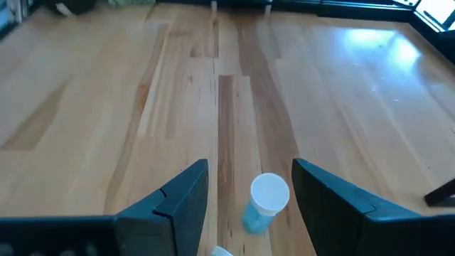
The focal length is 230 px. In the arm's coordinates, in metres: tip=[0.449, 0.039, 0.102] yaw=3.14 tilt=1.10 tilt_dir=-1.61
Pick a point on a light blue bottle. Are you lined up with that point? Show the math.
Light blue bottle: pixel (269, 198)
Spot straight below the gripper: (235, 238)
Gap right in the picture ≈ 0.017 m
Gap up in the picture ≈ 0.007 m
Picture right, in the arm's axes = (cos(yaw), sin(yaw)) = (cos(3.14), sin(3.14)) = (-1.000, 0.002)
Picture up, in the arm's axes = (-sin(yaw), cos(yaw)) = (-0.002, -1.000)
Move = gap right × picture right + gap up × picture up = 0.017 × (-1.000, 0.002) + 0.007 × (-0.002, -1.000) = (-0.017, -0.007) m
Goal = tip + move = (0.449, 0.039) + (-0.017, -0.007) = (0.432, 0.032) m
Distance to move = √((-0.017)² + (-0.007)²) = 0.018 m
Lined up (within 0.02 m)? 0.018 < 0.02, so yes
